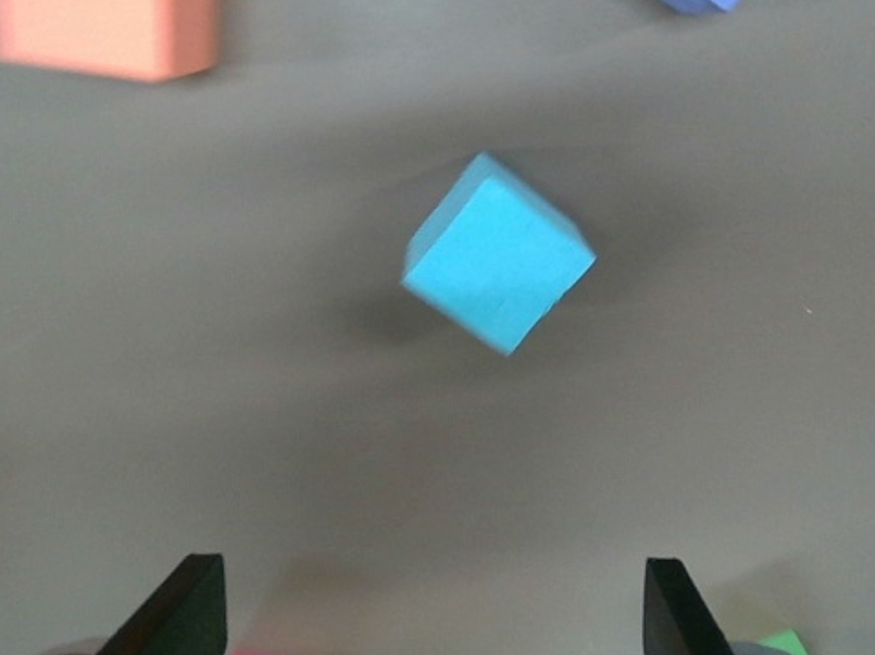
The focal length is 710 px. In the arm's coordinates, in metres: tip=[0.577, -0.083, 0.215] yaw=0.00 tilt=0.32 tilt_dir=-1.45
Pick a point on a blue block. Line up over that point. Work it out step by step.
Blue block: pixel (496, 255)
Spot straight below the gripper: (443, 300)
Offset right in the picture ≈ 0.024 m
Offset up in the picture ≈ 0.020 m
Picture right, in the arm's axes = (cos(yaw), sin(yaw)) = (cos(0.00), sin(0.00)) = (1.000, 0.000)
Picture up, in the arm's axes = (-sin(yaw), cos(yaw)) = (0.000, 1.000)
Move = offset right * picture right + offset up * picture up = 0.024 * (1.000, 0.000) + 0.020 * (0.000, 1.000) = (0.024, 0.020) m
Goal = tip + move = (0.577, -0.083) + (0.024, 0.020) = (0.601, -0.063) m
Length of the move = sqrt(0.024^2 + 0.020^2) = 0.031 m
Lined up already (within 0.02 m)? 0.031 >= 0.02, so no
